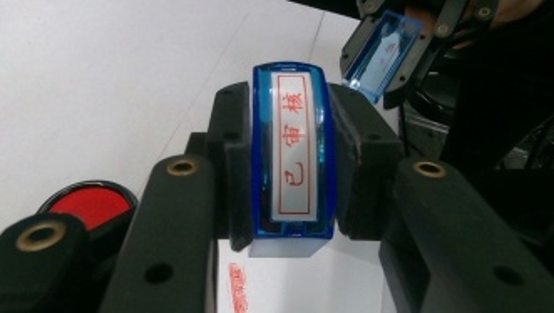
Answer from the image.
1. What distance separates the surface at (96, 181) from the camera?
25.2 centimetres
2. nearer the camera? the surface at (79, 268) or the surface at (310, 156)
the surface at (79, 268)
3. Given the surface at (121, 17) and the surface at (402, 278), return the one farther from the camera.
the surface at (121, 17)
4. Estimate depth: the surface at (310, 250).
11.3 centimetres
